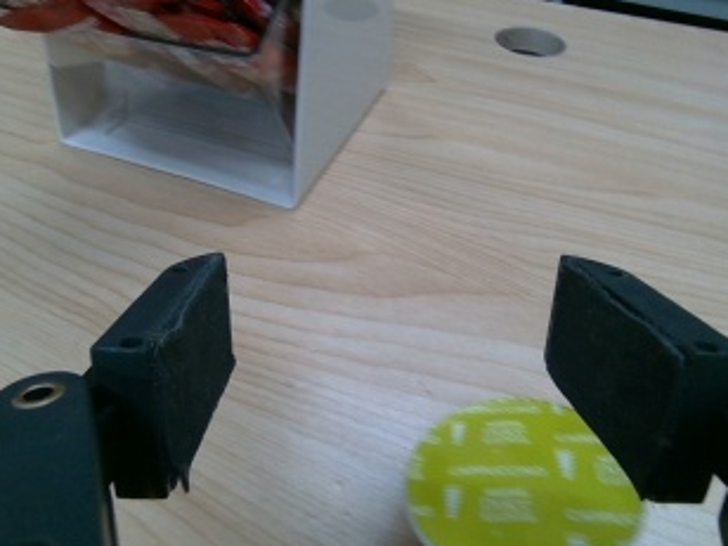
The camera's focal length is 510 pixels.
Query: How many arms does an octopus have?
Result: Eight arms
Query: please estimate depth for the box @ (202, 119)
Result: The depth is 276 millimetres.
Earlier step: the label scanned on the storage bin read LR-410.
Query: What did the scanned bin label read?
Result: LR-410
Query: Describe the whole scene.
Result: A gripper with two dark jaws is held over a light wooden surface. A yellow-green item with pale printing lies near the bottom, and a white container with red packaging sits at the upper left. There is also a round hole in the surface toward the top right.
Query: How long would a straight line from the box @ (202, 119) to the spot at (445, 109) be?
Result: I get 138 millimetres.
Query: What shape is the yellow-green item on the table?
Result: Round
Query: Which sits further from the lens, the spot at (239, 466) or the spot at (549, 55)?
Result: My answer is the spot at (549, 55).
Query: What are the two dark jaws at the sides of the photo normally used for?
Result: They are used to grip and hold objects so they can be picked up or moved.
